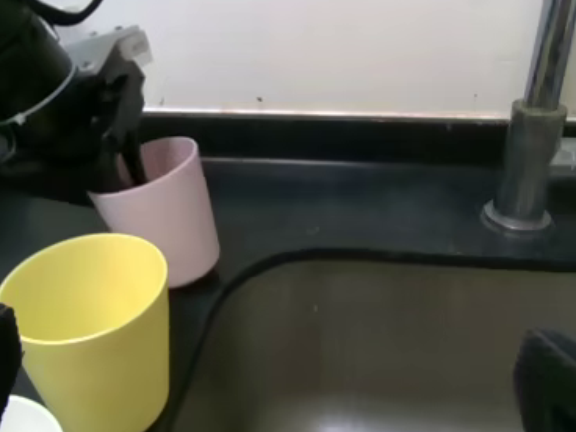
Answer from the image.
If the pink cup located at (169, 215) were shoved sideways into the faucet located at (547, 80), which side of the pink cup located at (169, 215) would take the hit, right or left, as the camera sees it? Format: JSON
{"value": "right"}

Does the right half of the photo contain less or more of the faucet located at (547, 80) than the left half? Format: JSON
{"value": "more"}

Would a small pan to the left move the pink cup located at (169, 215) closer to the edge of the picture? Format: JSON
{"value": "no"}

